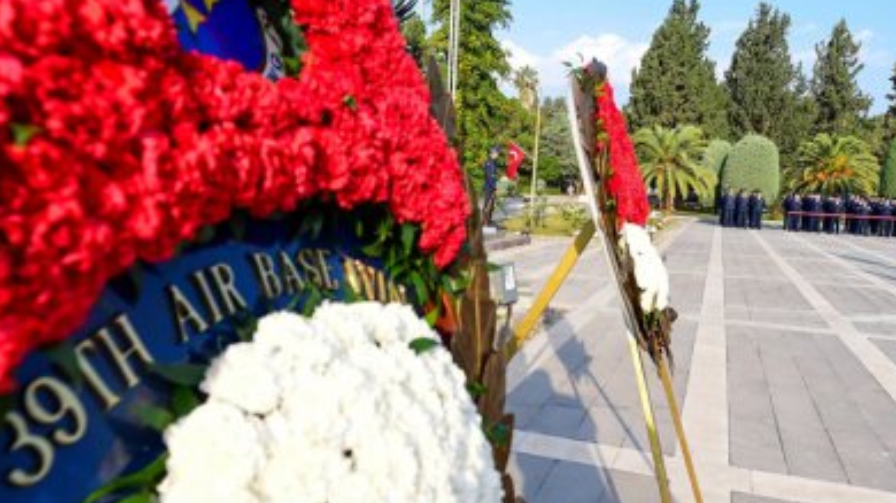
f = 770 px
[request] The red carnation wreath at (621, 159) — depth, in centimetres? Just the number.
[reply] 259.2
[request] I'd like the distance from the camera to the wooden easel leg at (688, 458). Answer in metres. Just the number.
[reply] 2.701
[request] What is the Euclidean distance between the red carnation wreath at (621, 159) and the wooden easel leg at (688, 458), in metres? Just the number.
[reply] 1.073
